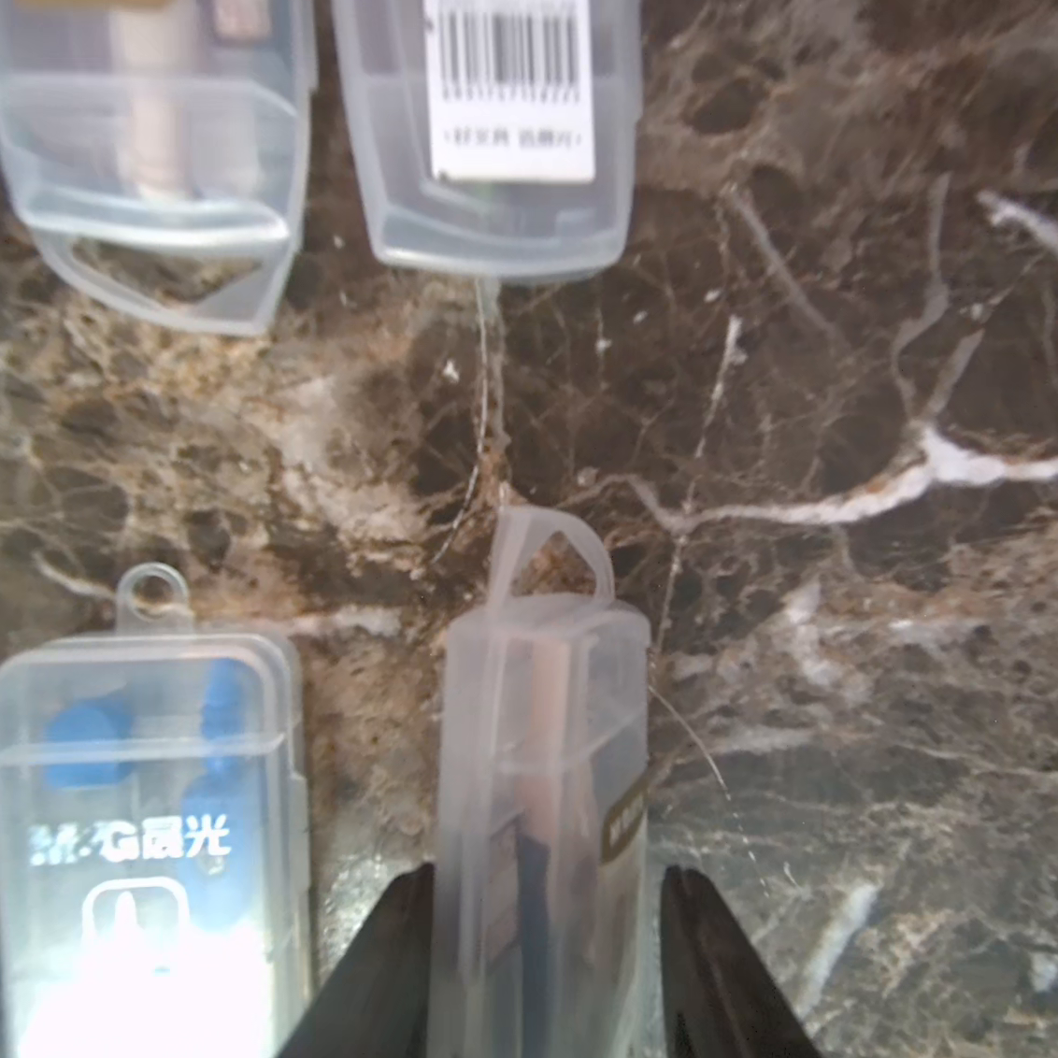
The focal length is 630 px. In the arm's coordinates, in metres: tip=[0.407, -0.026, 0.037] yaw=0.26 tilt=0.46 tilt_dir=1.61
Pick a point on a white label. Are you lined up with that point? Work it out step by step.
White label: at (510, 81)
Where the gripper would land: (533, 830)
Gap right in the picture: about -0.006 m
Gap up in the picture: about 0.114 m
Picture right, in the arm's axes = (cos(yaw), sin(yaw)) = (cos(0.26), sin(0.26)) = (0.966, 0.257)
Picture up, in the arm's axes = (-sin(yaw), cos(yaw)) = (-0.257, 0.966)
Move = gap right * picture right + gap up * picture up = -0.006 * (0.966, 0.257) + 0.114 * (-0.257, 0.966) = (-0.035, 0.109) m
Goal = tip + move = (0.407, -0.026) + (-0.035, 0.109) = (0.372, 0.083) m
Distance to move = sqrt((-0.035)^2 + 0.109^2) = 0.114 m
Lined up (within 0.02 m)? 0.114 >= 0.02, so no
